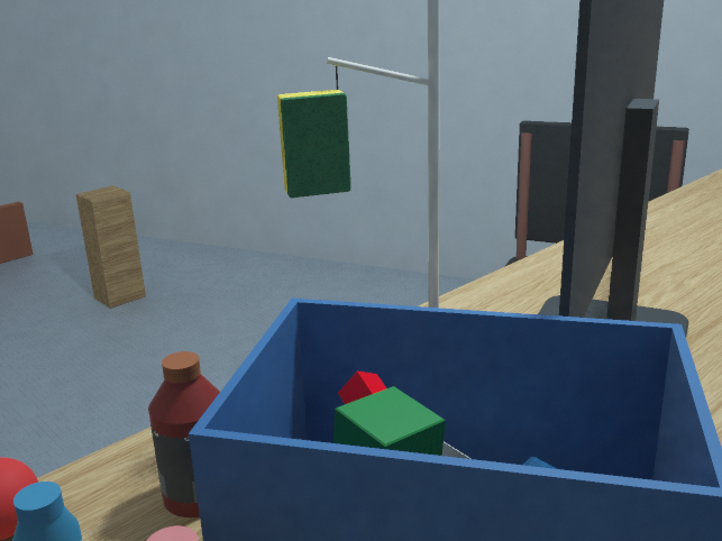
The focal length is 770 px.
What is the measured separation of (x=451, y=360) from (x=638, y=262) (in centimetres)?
31.9

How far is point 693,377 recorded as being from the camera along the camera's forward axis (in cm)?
50.1

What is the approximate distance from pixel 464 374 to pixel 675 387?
0.157 metres

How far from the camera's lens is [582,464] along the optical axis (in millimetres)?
626

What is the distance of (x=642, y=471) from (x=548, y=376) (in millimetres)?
109

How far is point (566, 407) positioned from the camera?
2.003ft

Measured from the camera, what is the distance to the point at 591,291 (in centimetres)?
72.7

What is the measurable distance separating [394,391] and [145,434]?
0.332m

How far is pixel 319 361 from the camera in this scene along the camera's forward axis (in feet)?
2.124

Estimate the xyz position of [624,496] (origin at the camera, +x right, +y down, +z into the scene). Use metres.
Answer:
(0.137, 0.118, 0.406)

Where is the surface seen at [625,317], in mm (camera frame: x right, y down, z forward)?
(287, 51, 845)

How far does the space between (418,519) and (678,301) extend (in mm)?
685

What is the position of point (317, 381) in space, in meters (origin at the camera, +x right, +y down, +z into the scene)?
(-0.037, 0.094, 0.655)

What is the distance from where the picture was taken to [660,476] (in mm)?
580

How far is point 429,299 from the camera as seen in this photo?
2.565ft

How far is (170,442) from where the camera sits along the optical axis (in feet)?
2.027

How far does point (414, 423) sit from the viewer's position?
504 millimetres

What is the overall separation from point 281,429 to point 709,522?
1.044 ft
